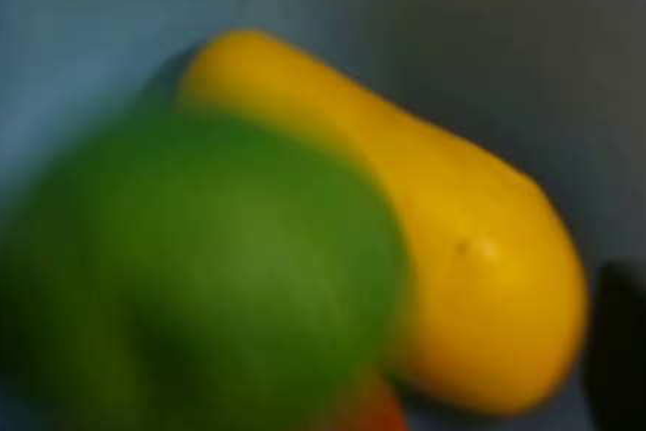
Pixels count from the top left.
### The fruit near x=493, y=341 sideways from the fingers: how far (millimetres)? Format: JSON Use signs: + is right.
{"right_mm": 44}

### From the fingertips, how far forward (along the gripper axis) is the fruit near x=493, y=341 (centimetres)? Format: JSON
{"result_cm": 3.3}

